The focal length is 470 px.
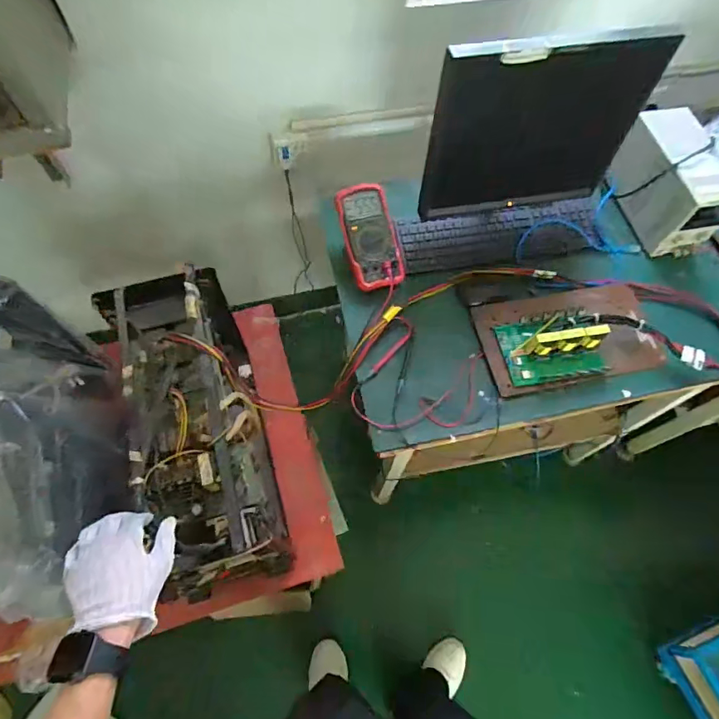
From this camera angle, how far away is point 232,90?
4.805ft

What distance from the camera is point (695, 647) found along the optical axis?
1.243m

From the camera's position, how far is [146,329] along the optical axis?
788 mm

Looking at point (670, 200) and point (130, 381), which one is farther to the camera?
point (670, 200)

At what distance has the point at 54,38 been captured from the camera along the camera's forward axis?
79.0 cm

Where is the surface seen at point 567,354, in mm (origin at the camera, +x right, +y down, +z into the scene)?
(379, -10, 851)

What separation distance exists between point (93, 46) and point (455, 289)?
1.196 m

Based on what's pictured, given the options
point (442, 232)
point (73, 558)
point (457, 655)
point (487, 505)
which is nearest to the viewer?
point (73, 558)

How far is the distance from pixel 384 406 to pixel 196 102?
4.013ft

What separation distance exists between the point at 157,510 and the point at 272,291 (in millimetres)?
1294

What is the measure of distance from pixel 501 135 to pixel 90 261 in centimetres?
132.8

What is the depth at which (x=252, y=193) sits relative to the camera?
1.658m

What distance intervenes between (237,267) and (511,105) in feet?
3.877

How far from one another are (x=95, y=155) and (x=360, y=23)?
883 mm

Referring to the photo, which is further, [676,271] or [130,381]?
[676,271]

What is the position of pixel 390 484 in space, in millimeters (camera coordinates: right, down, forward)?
(91, 365, 1364)

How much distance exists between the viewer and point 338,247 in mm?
922

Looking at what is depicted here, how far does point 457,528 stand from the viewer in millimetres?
1489

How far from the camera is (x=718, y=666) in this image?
4.184 feet

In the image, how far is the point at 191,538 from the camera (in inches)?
25.12

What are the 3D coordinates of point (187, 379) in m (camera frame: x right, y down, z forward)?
(-0.271, 0.031, 0.733)

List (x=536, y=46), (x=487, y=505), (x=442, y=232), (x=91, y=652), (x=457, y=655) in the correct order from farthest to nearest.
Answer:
(x=487, y=505) → (x=457, y=655) → (x=442, y=232) → (x=536, y=46) → (x=91, y=652)
